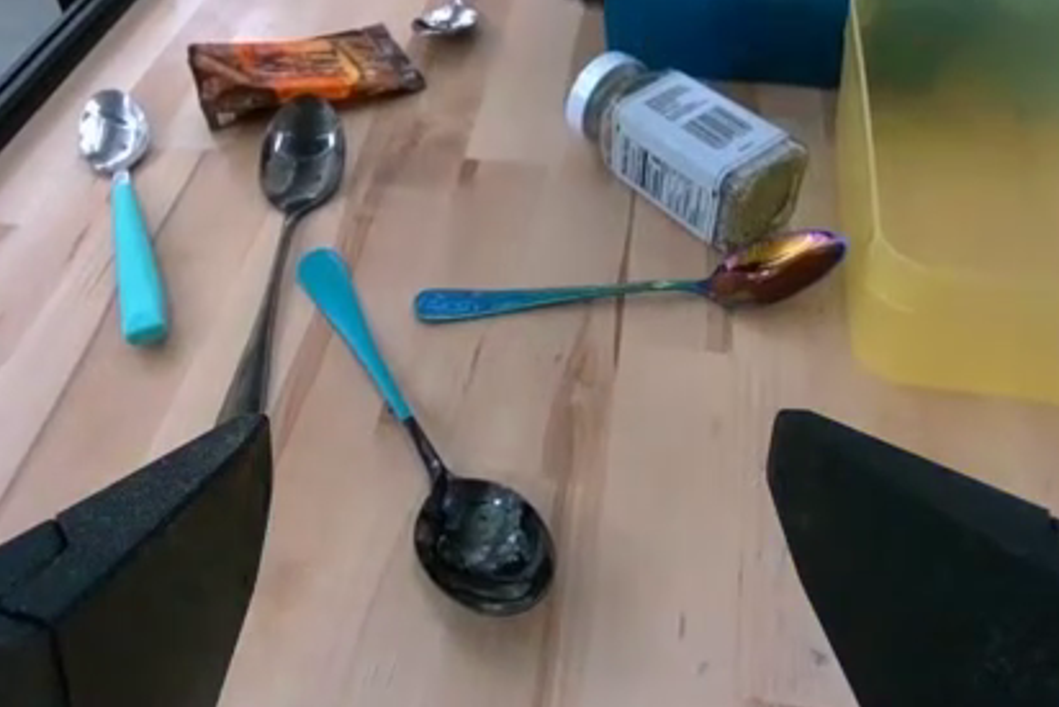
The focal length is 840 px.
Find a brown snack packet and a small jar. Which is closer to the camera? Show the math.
Brown snack packet: at (304, 68), depth ≈ 47.1 cm
Small jar: at (690, 140), depth ≈ 34.9 cm
Depths: 34.9 < 47.1
Closer to the camera: small jar
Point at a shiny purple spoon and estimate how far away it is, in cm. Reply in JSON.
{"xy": [633, 289], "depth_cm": 34.9}
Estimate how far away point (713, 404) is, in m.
0.310
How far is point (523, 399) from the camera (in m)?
0.321
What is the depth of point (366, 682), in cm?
25.6
